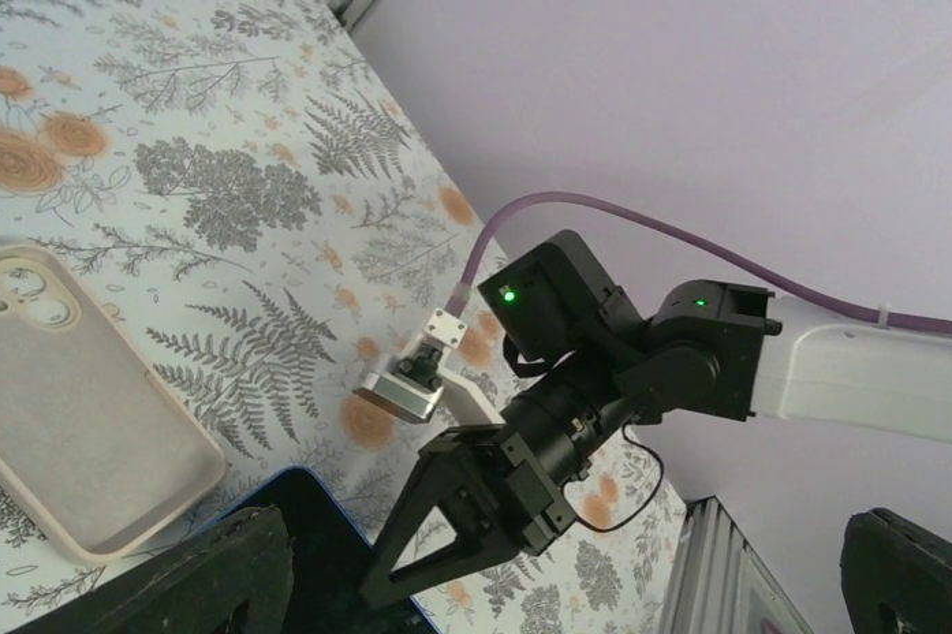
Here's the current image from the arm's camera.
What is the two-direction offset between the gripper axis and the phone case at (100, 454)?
Shift 21.8 cm to the left and 9.9 cm down.
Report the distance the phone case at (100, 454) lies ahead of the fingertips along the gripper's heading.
15.0 cm ahead.
